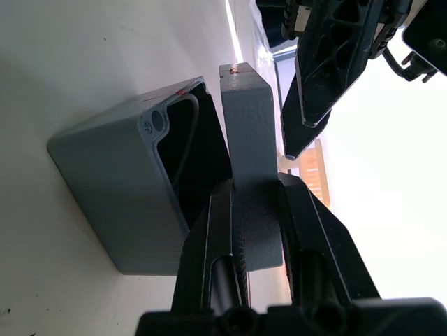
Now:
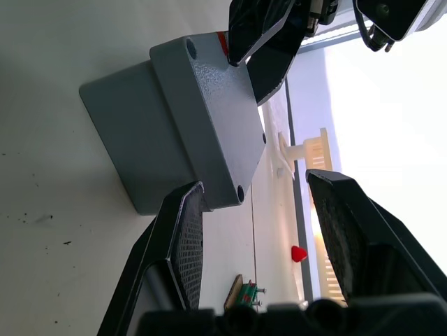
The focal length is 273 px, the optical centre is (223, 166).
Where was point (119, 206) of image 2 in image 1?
[98, 271]
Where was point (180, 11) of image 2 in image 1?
[168, 32]
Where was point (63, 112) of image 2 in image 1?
[26, 178]
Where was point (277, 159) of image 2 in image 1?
hidden
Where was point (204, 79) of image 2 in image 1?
moved
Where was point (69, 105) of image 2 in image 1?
[34, 167]
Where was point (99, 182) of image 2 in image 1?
[73, 250]
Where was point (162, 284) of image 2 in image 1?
on the gripper
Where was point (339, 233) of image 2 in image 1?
on the gripper
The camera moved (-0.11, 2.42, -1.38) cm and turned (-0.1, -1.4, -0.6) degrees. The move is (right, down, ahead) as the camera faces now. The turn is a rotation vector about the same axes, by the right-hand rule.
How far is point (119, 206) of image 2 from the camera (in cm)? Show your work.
In image 1: (98, 271)
Lens distortion: small
Without the rotation = (98, 271) rotated by (0.1, 1.4, 0.6) degrees = (105, 268)
Shift in y = 268 - 206 = 62 px
Pixels from centre = 268 - 166 = 102 px
Depth = (focal length * move down - pixels from centre * move ahead) / shift = (273 * 2.42 - 102 * (-1.38)) / 62 = (660.66 - (-140.76)) / 62 = 801.42 / 62 = 12.9 cm
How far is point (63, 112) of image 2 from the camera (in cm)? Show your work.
In image 1: (26, 178)
Lens distortion: small
Without the rotation = (26, 178) rotated by (0.1, 1.4, 0.6) degrees = (36, 175)
Shift in y = 175 - 112 = 63 px
Pixels from centre = 175 - 166 = 9 px
Depth = (focal length * move down - pixels from centre * move ahead) / shift = (273 * 2.42 - 9 * (-1.38)) / 63 = (660.66 - (-12.42)) / 63 = 673.08 / 63 = 10.7 cm
